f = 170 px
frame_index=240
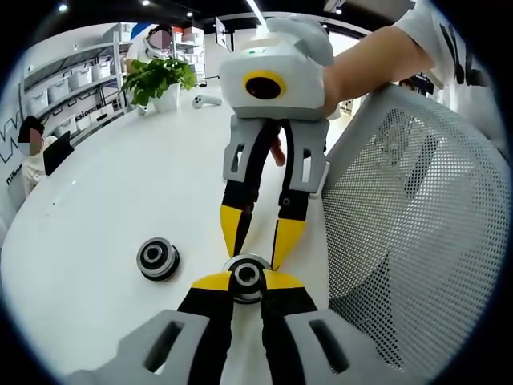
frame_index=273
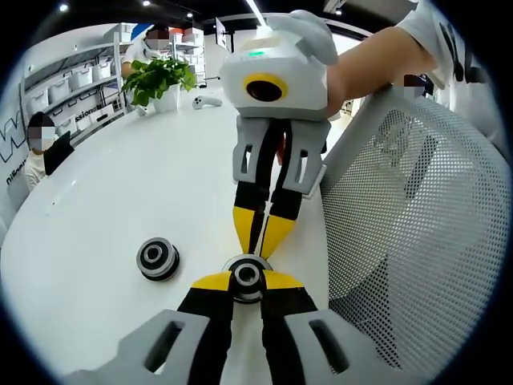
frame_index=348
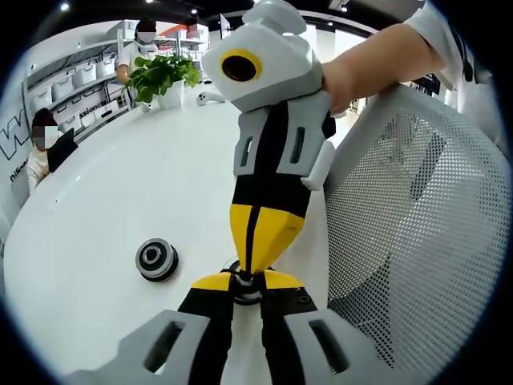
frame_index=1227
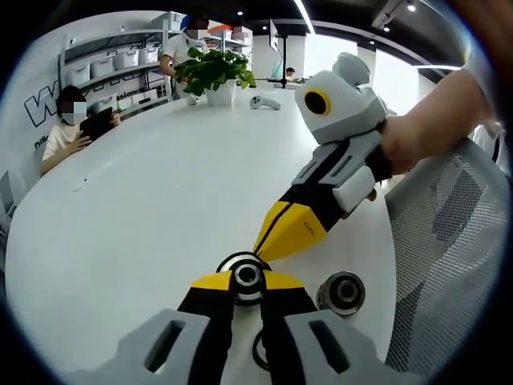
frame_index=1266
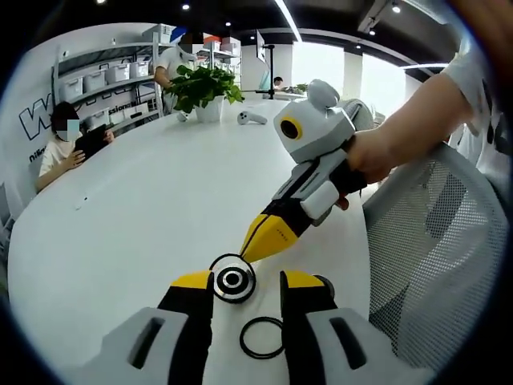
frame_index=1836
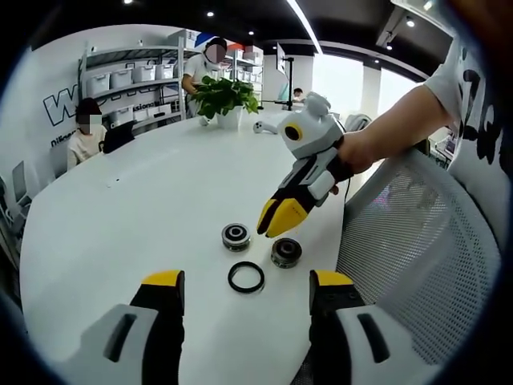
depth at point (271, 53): 3869 mm.
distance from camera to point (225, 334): 137 mm.
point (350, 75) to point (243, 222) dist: 5359 mm.
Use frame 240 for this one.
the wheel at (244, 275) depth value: 128 mm.
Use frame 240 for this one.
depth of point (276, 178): 248 mm.
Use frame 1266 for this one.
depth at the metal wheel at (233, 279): 151 mm.
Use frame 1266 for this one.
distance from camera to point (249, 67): 3810 mm.
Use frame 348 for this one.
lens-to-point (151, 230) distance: 174 mm.
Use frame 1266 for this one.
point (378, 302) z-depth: 139 mm.
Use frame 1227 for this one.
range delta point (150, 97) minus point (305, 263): 1670 mm.
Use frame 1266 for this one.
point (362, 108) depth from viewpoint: 618 mm.
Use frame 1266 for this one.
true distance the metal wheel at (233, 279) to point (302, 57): 5372 mm.
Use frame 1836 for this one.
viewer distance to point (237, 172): 438 mm.
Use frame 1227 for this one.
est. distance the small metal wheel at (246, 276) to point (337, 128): 148 mm.
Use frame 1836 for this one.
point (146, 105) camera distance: 2021 mm.
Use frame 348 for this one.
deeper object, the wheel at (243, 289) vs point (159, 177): Point (159, 177).
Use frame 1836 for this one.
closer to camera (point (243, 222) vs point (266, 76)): Point (243, 222).
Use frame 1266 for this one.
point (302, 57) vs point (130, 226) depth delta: 3254 mm.
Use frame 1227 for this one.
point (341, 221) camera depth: 192 mm.
